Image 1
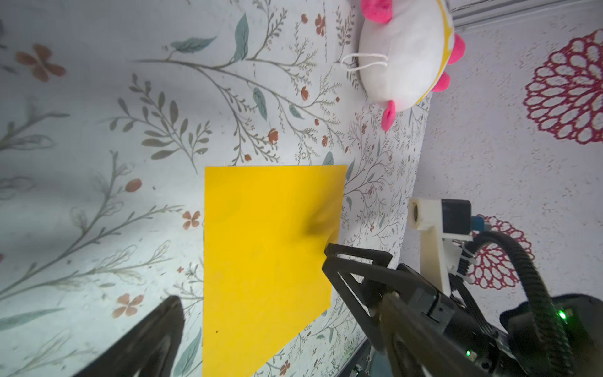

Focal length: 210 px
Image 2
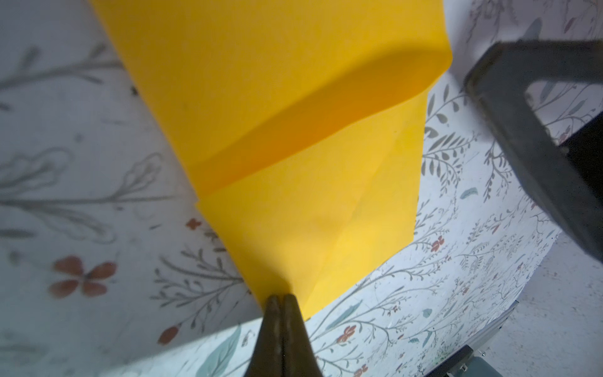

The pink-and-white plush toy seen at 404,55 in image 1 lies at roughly 20 centimetres from the camera.
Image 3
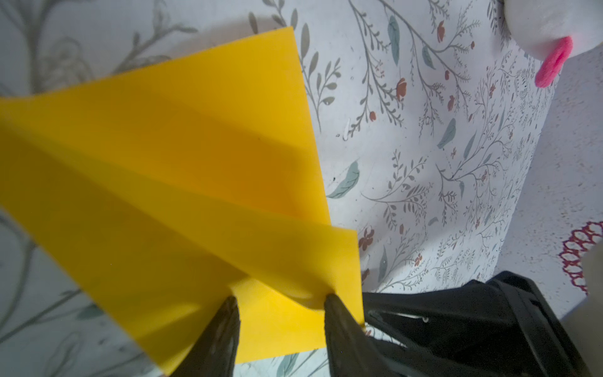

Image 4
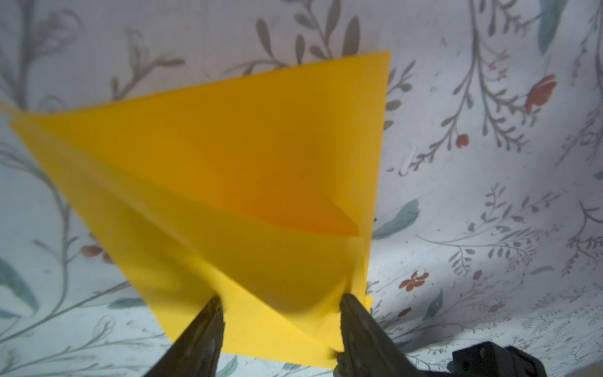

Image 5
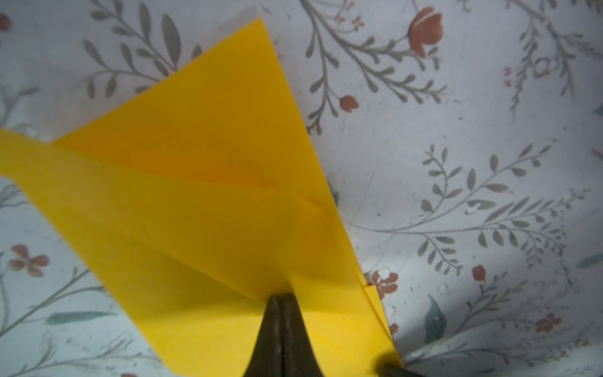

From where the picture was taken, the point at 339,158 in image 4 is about 7 centimetres away.
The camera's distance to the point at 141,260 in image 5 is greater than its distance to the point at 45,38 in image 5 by 2 centimetres.
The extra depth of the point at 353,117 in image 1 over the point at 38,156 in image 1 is 18 centimetres.
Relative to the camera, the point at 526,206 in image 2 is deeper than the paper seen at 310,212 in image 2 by 13 centimetres.
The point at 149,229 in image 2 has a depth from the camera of 6 centimetres.
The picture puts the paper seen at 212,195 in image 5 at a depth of 8 centimetres.
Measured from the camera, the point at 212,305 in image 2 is 8 centimetres away.
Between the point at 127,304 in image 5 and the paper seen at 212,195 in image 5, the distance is 6 centimetres.
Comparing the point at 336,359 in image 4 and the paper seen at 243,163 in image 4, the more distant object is the point at 336,359 in image 4.
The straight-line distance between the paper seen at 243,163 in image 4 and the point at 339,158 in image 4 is 3 centimetres.
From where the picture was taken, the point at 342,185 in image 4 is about 8 centimetres away.
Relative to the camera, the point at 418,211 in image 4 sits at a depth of 9 centimetres.
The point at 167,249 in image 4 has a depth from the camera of 7 centimetres.
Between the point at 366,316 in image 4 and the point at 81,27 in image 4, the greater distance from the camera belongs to the point at 366,316 in image 4.
